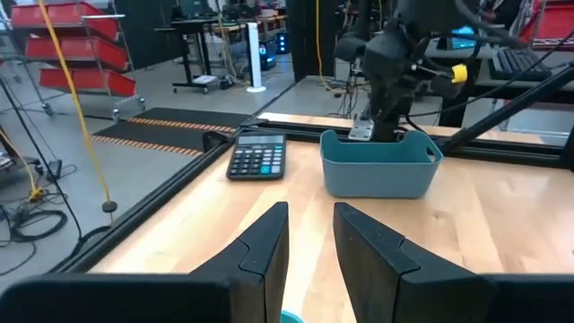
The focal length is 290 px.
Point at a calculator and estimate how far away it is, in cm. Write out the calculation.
Location: (257, 158)
Endpoints: (231, 156), (284, 156)
Apparent span = 284 − 231 = 53 px
True span ≈ 11.7 cm
Distance = focal length × true span ÷ apparent span = 290 × 11.7 ÷ 53 = 64.0 cm
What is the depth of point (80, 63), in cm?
338.7
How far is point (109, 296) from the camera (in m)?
0.035
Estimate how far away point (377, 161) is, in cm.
61.3
